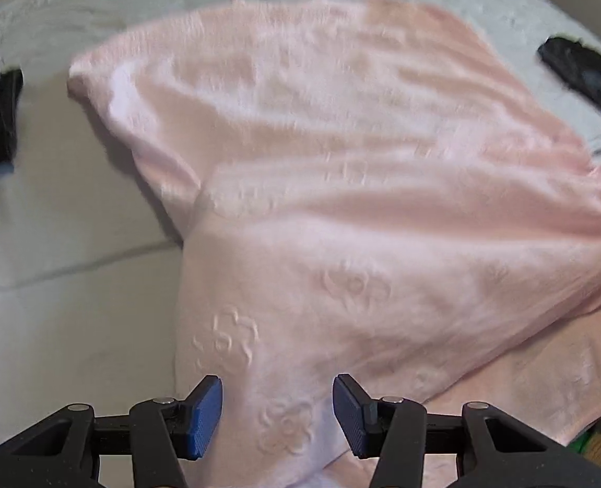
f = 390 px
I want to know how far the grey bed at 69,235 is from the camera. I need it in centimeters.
Looks like 25.7 cm.
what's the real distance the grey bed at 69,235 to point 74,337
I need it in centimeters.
roughly 8.4 cm
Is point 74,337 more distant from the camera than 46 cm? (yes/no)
No
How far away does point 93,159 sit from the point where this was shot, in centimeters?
Around 30.1 cm.
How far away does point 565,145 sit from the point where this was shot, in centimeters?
It's about 34.7 cm away.
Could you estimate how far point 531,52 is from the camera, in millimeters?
It's 521 mm away.
